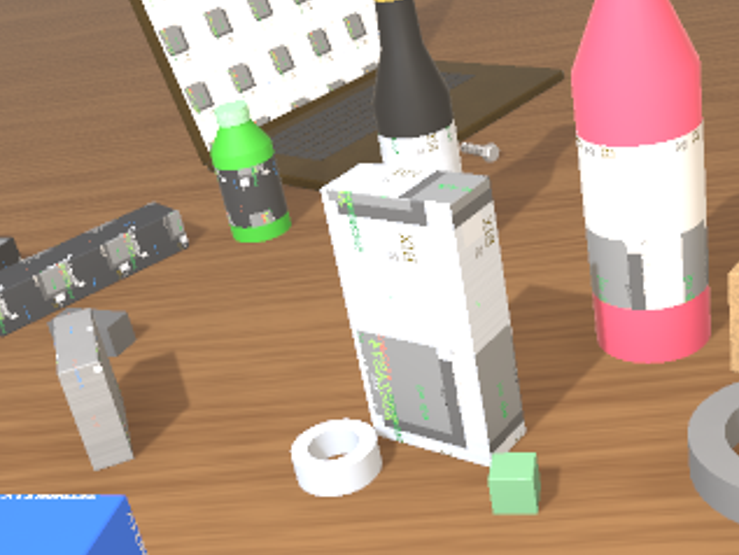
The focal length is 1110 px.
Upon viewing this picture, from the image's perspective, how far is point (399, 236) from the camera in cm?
60.2

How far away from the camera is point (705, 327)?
0.714 m

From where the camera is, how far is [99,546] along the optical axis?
386mm

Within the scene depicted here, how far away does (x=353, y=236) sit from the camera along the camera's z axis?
625 millimetres

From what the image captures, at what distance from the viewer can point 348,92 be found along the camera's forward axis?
4.362ft

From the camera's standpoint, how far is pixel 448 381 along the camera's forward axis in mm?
632

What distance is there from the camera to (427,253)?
0.595 meters

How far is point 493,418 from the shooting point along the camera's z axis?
2.083 ft

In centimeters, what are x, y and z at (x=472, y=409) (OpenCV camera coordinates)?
(5.9, 7.6, 63.0)

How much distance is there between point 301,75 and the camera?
1.289 m
